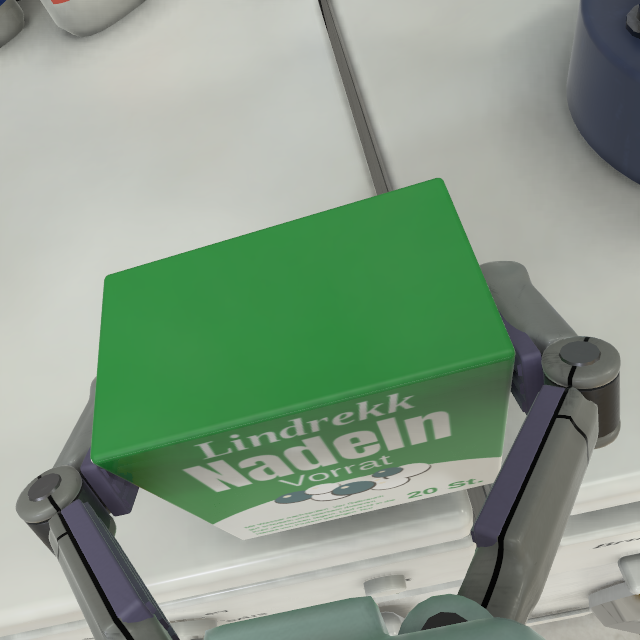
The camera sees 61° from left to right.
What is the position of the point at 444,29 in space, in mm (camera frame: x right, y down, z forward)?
(73, -170, 318)

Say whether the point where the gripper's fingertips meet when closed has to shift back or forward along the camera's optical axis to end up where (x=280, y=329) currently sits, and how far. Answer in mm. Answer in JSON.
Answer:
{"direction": "back", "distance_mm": 25}

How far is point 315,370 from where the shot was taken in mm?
98

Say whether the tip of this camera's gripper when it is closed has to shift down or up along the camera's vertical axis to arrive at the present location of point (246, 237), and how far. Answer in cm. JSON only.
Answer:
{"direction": "up", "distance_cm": 2.6}

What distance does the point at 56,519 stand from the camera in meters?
0.095

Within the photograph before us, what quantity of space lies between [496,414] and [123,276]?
0.086 metres

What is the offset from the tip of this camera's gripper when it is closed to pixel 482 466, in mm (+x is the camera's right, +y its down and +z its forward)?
(45, 30, 11)

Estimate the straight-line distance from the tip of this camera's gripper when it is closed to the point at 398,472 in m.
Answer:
0.037

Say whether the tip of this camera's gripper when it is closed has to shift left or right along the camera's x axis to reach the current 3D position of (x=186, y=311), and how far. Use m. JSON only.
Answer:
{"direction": "left", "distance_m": 0.025}

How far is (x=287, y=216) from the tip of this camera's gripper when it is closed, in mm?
154

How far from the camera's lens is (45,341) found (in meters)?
0.266

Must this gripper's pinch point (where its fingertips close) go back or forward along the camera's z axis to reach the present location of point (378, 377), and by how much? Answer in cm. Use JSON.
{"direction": "back", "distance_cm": 3.5}

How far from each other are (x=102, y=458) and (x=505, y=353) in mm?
74

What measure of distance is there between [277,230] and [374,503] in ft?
0.273

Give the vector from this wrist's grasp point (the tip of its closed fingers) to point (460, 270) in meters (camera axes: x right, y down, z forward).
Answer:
(0.029, -0.017, -0.028)

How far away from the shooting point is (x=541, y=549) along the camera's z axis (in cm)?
7.0

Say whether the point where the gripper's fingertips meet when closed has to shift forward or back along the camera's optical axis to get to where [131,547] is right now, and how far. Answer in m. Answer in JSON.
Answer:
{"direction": "forward", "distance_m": 0.073}

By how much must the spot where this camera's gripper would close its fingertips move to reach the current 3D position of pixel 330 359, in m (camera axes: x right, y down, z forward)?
(0.005, -0.001, -0.031)

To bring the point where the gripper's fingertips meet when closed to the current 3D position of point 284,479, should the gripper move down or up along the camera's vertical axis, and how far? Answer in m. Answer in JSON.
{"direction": "down", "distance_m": 0.029}

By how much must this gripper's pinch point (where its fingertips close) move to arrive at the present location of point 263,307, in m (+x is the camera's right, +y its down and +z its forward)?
(-0.008, -0.010, -0.021)
